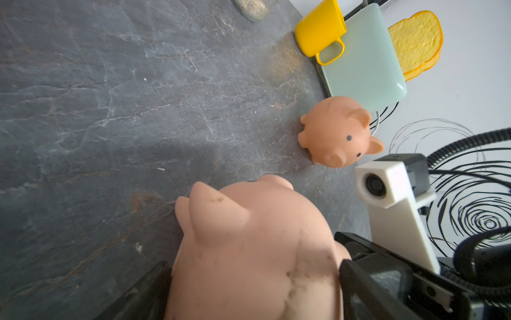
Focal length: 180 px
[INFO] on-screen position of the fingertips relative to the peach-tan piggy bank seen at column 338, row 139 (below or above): Below.
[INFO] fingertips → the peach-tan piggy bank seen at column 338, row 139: 0.226 m.
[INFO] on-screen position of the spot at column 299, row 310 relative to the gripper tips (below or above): Below.
